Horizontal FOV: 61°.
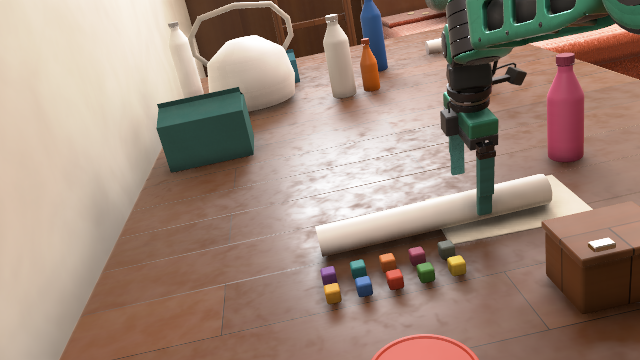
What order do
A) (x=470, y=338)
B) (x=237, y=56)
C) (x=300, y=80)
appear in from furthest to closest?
(x=300, y=80)
(x=237, y=56)
(x=470, y=338)

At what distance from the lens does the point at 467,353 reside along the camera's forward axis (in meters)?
0.633

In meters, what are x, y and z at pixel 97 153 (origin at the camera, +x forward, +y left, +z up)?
(1.629, 0.673, 0.080)

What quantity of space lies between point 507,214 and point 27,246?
3.167 feet

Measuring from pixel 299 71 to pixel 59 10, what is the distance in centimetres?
108.2

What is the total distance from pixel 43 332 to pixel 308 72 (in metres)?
1.574

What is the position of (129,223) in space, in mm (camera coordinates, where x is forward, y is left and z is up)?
(1258, 445, -102)

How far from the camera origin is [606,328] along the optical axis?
2.251 ft

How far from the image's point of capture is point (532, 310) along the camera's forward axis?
74.1 centimetres

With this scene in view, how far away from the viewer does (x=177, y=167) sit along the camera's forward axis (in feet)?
4.973

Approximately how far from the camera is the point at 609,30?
2.540m

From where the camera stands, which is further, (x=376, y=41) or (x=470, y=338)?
(x=376, y=41)

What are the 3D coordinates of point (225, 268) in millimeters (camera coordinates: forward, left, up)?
(994, 174, -163)

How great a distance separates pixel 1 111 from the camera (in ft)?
3.733

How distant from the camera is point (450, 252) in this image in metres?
0.882

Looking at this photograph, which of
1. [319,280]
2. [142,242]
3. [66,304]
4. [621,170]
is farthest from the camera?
[66,304]

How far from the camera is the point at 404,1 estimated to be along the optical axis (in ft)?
13.280

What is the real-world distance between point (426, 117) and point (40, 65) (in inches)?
40.87

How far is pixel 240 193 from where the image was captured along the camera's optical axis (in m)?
1.297

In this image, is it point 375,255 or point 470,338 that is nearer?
point 470,338

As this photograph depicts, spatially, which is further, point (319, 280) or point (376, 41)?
point (376, 41)

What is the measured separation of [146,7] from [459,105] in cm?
229.2

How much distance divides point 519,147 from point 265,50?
1.010 metres
